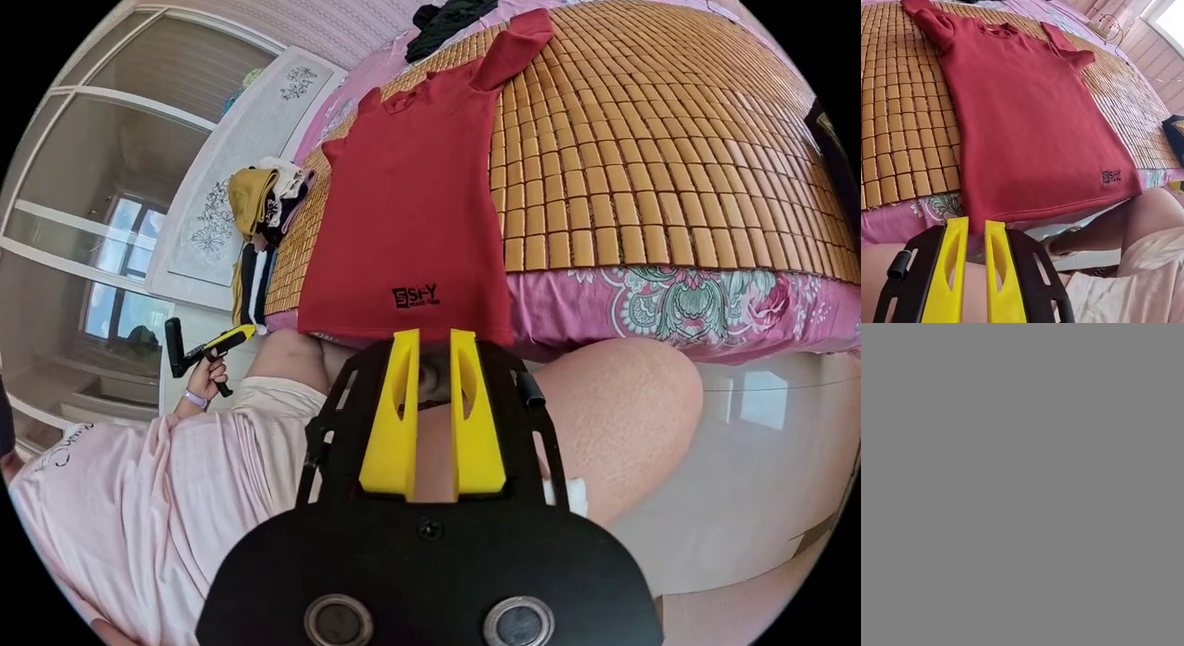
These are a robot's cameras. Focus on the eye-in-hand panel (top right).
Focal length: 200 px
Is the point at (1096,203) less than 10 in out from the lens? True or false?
false

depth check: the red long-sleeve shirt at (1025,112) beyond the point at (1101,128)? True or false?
false

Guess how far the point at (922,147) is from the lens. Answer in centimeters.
28.7

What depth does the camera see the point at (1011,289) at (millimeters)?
69

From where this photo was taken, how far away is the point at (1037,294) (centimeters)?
6.8

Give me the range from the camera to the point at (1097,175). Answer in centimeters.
43.2

